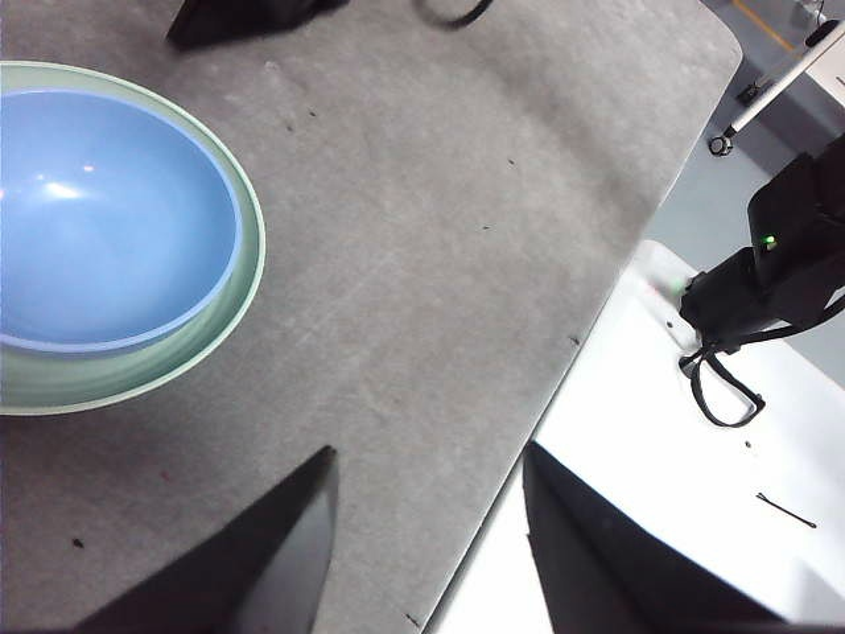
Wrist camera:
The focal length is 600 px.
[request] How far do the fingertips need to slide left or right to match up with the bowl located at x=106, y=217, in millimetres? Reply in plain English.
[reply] For the fingers to line up with the bowl located at x=106, y=217, the hand should shift 172 mm to the left.
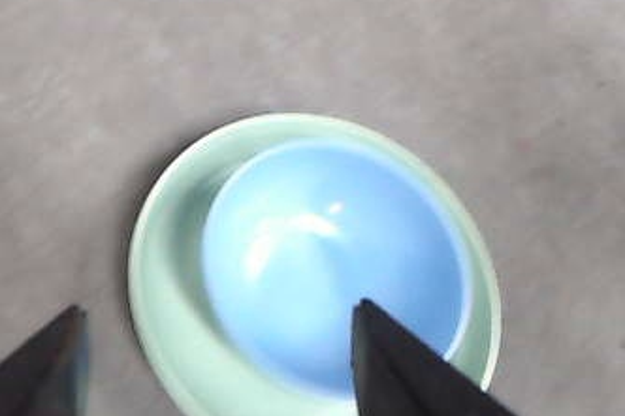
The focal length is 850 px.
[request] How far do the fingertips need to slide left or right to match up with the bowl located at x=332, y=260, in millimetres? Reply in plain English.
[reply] For the fingers to line up with the bowl located at x=332, y=260, the hand should shift 60 mm to the right.
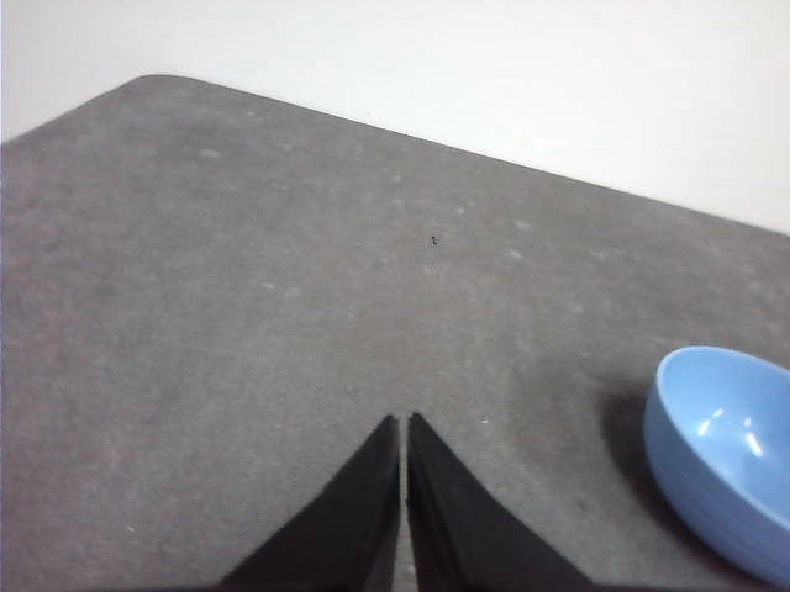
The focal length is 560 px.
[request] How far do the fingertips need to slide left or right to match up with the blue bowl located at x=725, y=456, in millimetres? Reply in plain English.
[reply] For the fingers to line up with the blue bowl located at x=725, y=456, the hand should shift 178 mm to the right.
